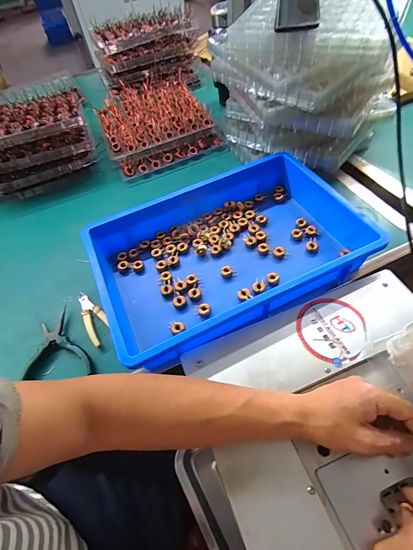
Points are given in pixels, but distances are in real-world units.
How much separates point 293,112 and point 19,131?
1.867 feet

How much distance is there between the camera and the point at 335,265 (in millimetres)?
433

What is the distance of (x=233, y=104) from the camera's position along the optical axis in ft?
2.182

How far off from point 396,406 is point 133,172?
67.1 centimetres

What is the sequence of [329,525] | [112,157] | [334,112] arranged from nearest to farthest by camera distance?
[329,525]
[334,112]
[112,157]

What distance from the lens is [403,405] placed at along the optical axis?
30.3 centimetres

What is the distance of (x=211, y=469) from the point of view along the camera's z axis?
0.474 m

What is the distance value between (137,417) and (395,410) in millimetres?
269

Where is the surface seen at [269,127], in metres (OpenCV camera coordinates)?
(0.136, -0.319, 0.638)

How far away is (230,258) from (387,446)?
0.352 metres

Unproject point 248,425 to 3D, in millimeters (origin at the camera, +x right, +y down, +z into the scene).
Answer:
(46, 162, 318)

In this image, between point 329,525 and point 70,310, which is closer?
point 329,525

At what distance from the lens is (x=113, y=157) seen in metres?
0.720

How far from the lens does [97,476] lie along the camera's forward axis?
0.435 m

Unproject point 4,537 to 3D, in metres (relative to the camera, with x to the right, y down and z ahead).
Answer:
(-0.166, 0.216, 0.242)

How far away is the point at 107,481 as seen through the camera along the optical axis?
43.9cm

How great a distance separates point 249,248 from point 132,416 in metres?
0.352

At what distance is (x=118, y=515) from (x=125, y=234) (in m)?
0.455

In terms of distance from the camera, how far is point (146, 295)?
0.524 metres

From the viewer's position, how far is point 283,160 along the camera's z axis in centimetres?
58.4

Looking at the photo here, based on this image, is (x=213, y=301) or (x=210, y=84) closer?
(x=213, y=301)

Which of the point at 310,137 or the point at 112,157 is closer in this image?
the point at 310,137

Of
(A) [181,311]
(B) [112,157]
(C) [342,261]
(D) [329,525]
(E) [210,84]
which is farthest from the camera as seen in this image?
(E) [210,84]
